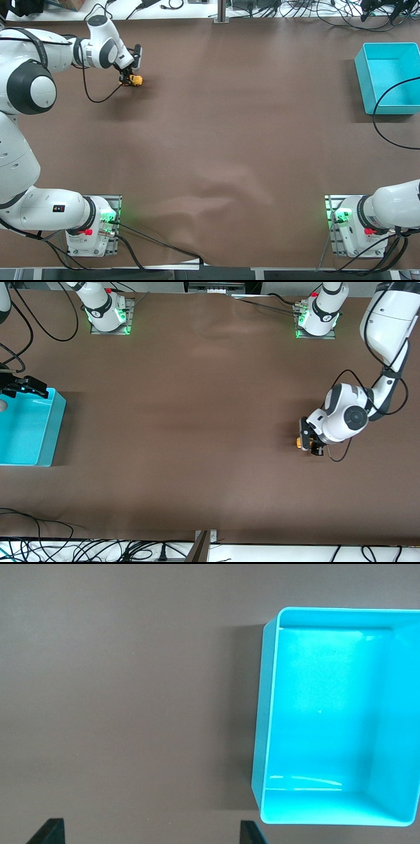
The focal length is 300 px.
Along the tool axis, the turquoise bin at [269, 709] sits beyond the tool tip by 27.9 centimeters.
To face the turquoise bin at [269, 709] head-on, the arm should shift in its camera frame up.
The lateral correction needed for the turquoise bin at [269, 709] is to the right.
